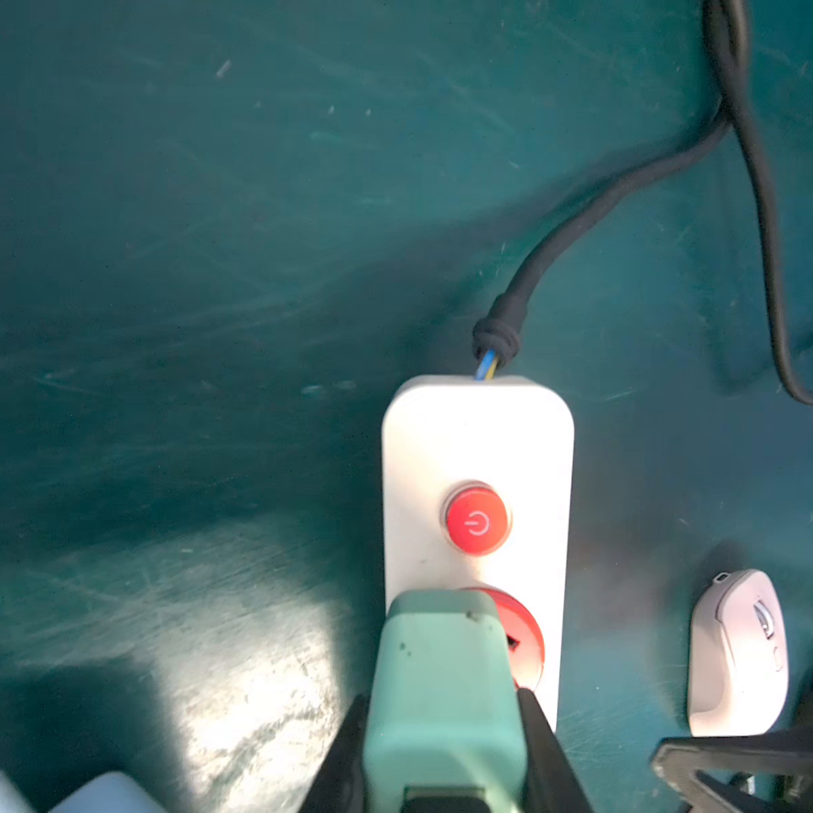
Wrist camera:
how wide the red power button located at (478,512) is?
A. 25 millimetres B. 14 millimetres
B. 14 millimetres
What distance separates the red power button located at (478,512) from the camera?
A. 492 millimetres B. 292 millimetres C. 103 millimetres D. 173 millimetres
C. 103 millimetres
